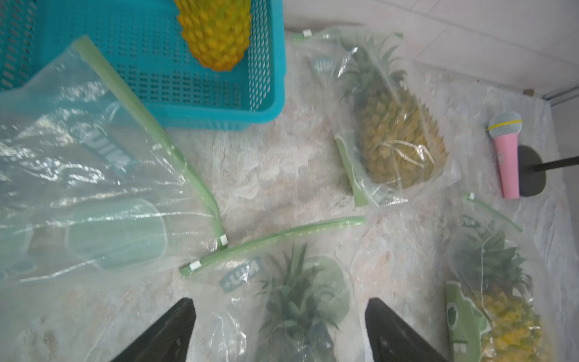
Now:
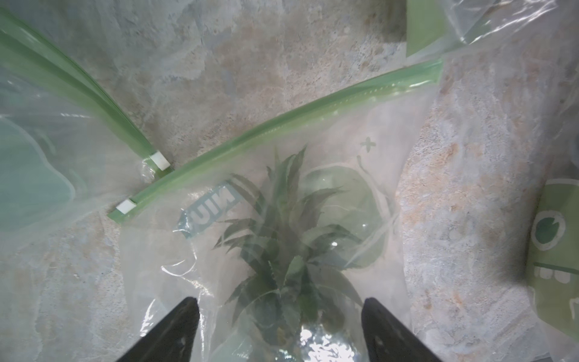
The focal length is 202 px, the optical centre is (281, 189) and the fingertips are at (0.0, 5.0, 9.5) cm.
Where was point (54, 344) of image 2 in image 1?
out of view
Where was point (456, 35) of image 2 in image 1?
[374, 203]
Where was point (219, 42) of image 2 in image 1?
[266, 184]
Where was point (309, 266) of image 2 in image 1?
[311, 309]
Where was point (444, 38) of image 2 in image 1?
[369, 204]
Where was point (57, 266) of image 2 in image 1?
[129, 304]
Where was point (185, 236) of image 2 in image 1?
[224, 291]
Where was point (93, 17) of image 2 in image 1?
[209, 166]
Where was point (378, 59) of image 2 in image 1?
[343, 202]
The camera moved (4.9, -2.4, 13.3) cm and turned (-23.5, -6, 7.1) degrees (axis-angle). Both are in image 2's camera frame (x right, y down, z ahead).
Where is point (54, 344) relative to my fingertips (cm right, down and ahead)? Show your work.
Match in image 1: out of view, so can't triangulate
Depth by eye: about 19.7 cm
Right of the camera: about -22.3 cm
Down from the camera: about 14.2 cm
Offset = (right, down, depth) - fingertips = (-22.3, 14.2, 19.7) - (0.0, 5.0, 9.5) = (-22.3, 9.2, 10.2) cm
Between the fingers? no
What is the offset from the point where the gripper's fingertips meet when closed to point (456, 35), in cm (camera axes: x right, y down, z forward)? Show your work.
Match in image 1: (374, 203)
Lens distortion: small, but non-square pixels can throw off triangulation
Depth by eye: about 11.9 cm
Right of the camera: about 10.3 cm
Down from the camera: about -8.5 cm
Offset = (right, down, depth) - fingertips = (10.3, -8.5, 11.9) - (0.0, 5.0, 9.5) = (10.3, -13.5, 2.4) cm
Between the fingers? no
